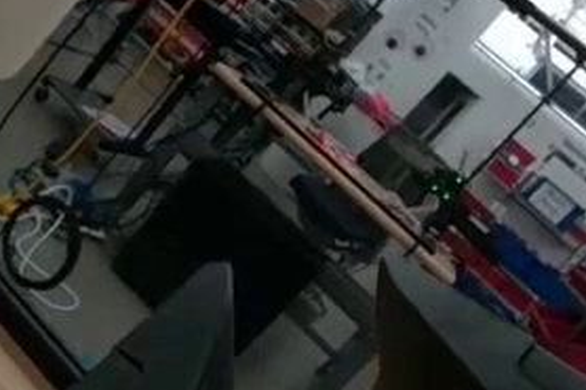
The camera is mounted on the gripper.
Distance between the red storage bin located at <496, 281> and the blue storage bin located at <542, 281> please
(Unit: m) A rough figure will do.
0.23 m
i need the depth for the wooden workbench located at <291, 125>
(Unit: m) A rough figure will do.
2.79 m
